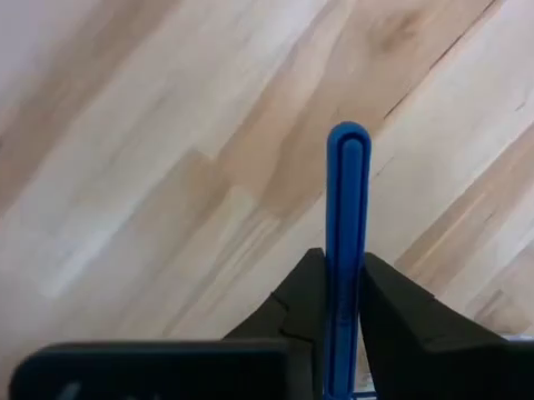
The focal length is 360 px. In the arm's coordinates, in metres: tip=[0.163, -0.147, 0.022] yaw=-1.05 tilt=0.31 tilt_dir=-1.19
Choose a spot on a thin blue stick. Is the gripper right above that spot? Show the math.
Thin blue stick: at (347, 201)
Spot straight below the gripper: (317, 234)
Offset right in the image ~ -0.004 m
Offset up in the image ~ 0.025 m
Image right, in the arm's axes = (cos(yaw), sin(yaw)) = (cos(-1.05), sin(-1.05)) = (0.498, -0.867)
Image up, in the arm's axes = (-sin(yaw), cos(yaw)) = (0.867, 0.498)
Move = offset right * image right + offset up * image up = -0.004 * (0.498, -0.867) + 0.025 * (0.867, 0.498) = (0.020, 0.016) m
Goal = tip + move = (0.163, -0.147) + (0.020, 0.016) = (0.183, -0.131) m
Length of the move = sqrt(0.020**2 + 0.016**2) = 0.026 m
Lined up (within 0.02 m)? 0.026 >= 0.02, so no
